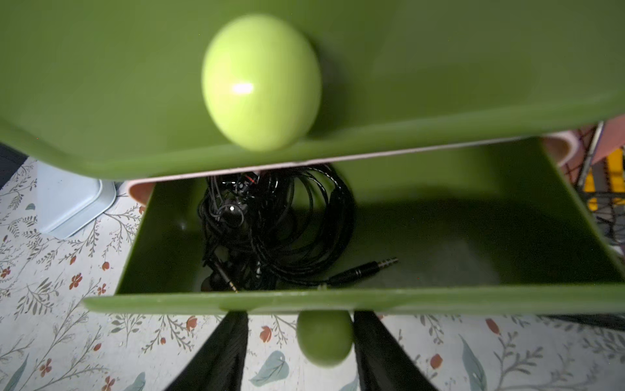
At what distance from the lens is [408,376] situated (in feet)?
0.20

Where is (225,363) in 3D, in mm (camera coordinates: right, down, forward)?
(-23, 48, 65)

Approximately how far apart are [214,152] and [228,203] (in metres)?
0.07

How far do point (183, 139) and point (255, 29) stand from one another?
0.146ft

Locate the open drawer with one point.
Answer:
(439, 300)

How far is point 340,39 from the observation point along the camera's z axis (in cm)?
4.5

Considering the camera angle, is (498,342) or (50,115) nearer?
(50,115)

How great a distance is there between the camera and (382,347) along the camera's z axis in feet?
0.24

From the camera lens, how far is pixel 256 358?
190 millimetres

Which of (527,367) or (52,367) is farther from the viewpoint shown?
(52,367)

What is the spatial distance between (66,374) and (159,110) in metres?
0.31

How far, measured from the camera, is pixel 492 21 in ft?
0.14

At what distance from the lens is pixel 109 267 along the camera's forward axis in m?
0.27

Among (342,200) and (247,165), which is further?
(342,200)

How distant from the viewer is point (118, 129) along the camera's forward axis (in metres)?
0.07

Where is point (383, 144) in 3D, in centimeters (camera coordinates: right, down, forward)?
(2.5, -1.4, 6.7)

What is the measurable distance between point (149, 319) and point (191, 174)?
0.22 meters

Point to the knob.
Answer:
(325, 342)

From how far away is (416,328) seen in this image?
176 millimetres
